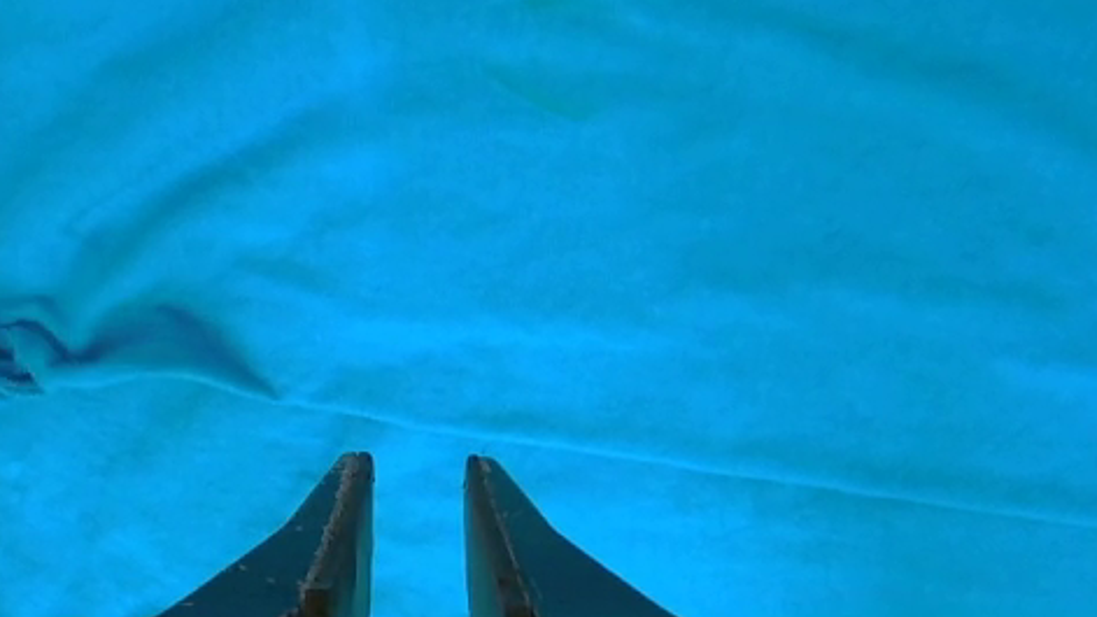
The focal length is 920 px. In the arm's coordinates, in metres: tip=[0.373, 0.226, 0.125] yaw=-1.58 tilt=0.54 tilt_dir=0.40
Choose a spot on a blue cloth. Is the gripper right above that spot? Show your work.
Blue cloth: at (709, 187)
Where the gripper would land: (512, 286)
Offset right in the picture ≈ 0.048 m
Offset up in the picture ≈ 0.028 m
Picture right, in the arm's axes = (cos(yaw), sin(yaw)) = (cos(-1.58), sin(-1.58)) = (-0.009, -1.000)
Picture up, in the arm's axes = (-sin(yaw), cos(yaw)) = (1.000, -0.009)
Move = offset right × picture right + offset up × picture up = 0.048 × (-0.009, -1.000) + 0.028 × (1.000, -0.009) = (0.028, -0.048) m
Goal = tip + move = (0.373, 0.226) + (0.028, -0.048) = (0.401, 0.178) m
Distance to move = √(0.028² + (-0.048)²) = 0.056 m
Lined up (within 0.02 m)? 0.056 ≥ 0.02, so no
